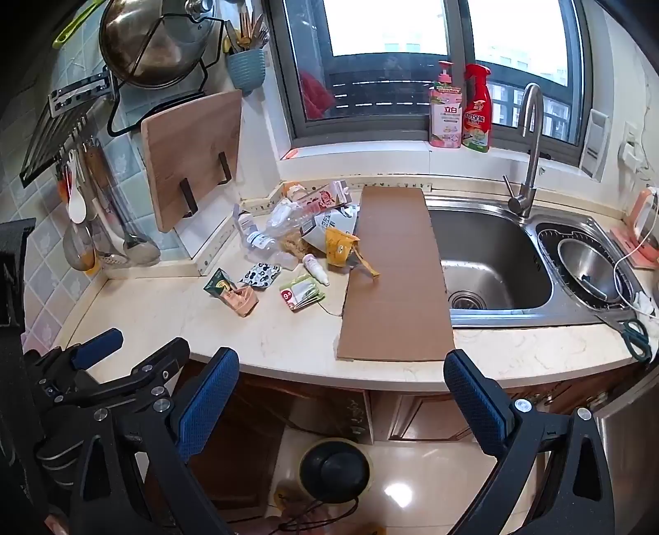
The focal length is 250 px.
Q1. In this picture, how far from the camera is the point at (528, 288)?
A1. 23.5 in.

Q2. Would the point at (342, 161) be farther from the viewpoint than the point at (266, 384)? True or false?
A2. True.

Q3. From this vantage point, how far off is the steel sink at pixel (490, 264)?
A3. 32.1 in.

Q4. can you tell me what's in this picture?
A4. a kitchen corner seen from above, with a pile of wrappers and other litter and a flat brown board on the counter beside a metal sink, two robot grippers in front, and a bin on the floor below.

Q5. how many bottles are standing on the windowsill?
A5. two

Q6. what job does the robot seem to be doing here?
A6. clearing trash off the counter

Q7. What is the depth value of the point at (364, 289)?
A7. 20.5 in.

